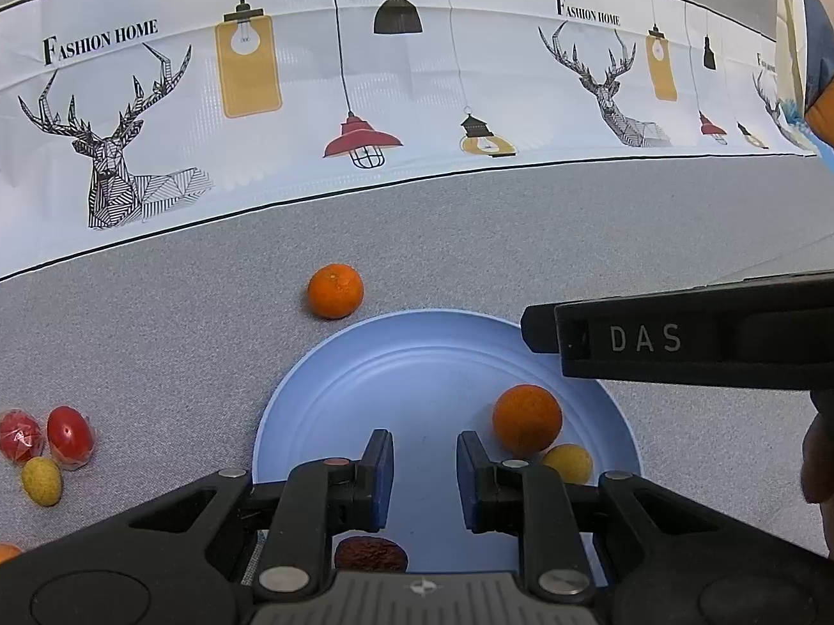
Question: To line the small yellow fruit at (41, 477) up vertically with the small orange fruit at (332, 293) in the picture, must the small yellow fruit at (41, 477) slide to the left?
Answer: no

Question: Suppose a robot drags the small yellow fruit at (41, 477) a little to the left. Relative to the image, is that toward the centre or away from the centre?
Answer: away from the centre

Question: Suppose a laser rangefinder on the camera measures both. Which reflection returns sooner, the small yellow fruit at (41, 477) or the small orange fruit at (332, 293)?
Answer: the small yellow fruit

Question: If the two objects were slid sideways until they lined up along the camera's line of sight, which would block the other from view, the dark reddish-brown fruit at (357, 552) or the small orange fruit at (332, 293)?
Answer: the dark reddish-brown fruit

